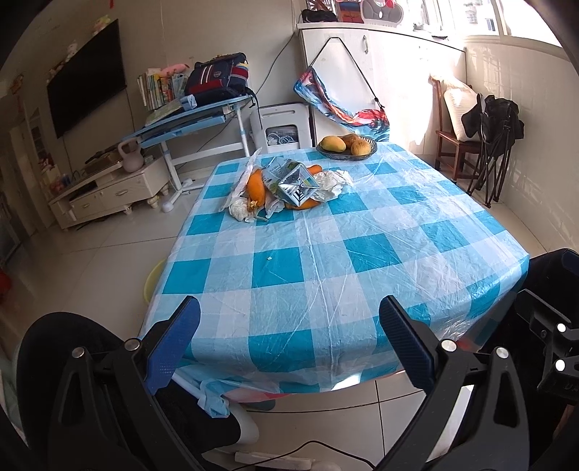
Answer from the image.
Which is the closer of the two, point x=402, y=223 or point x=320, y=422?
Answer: point x=402, y=223
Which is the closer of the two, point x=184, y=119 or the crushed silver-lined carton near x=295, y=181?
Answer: the crushed silver-lined carton near x=295, y=181
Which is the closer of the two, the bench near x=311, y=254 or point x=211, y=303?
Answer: point x=211, y=303
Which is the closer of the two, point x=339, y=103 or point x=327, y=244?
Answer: point x=327, y=244
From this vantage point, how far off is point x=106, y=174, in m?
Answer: ~1.269 metres
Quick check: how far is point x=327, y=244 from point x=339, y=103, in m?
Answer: ~1.225 metres
